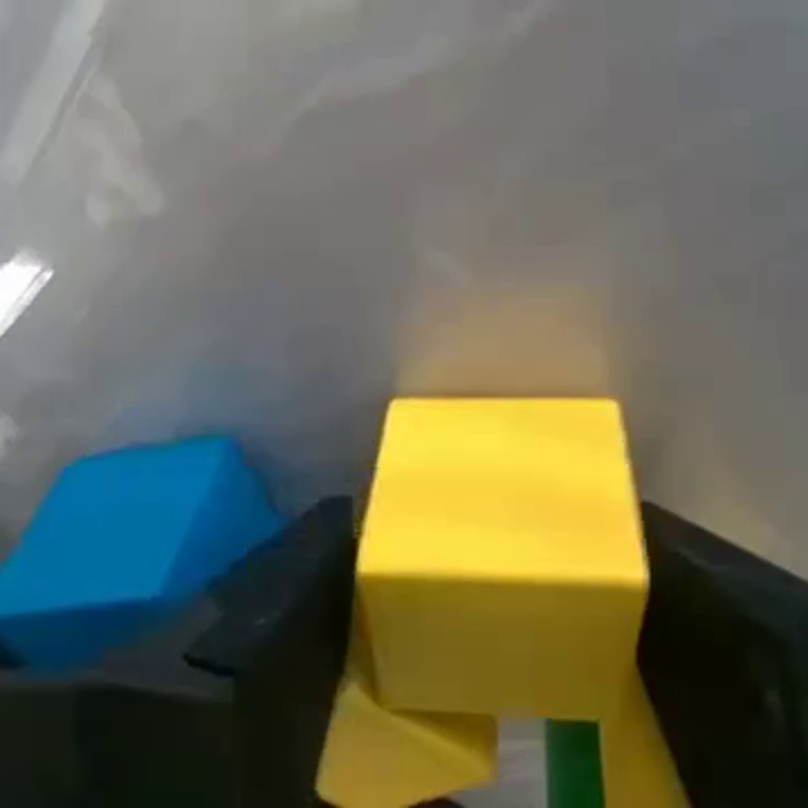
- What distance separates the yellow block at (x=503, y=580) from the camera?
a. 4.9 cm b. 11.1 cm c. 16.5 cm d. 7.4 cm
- d. 7.4 cm
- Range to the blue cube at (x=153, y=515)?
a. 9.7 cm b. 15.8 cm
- a. 9.7 cm
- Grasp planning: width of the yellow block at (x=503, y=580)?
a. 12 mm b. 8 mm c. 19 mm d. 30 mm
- d. 30 mm
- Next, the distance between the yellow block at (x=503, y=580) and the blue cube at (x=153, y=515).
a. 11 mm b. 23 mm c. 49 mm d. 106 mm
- c. 49 mm
